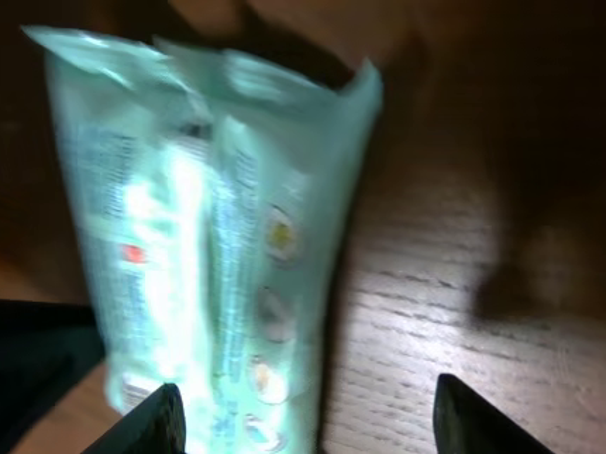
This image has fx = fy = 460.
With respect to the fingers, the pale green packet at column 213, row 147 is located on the left.
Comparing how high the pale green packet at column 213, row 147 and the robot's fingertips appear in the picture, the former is higher.
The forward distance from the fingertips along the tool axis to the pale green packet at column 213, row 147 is 22 millimetres.
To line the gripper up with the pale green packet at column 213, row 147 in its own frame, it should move 17 millimetres left and 52 millimetres up.
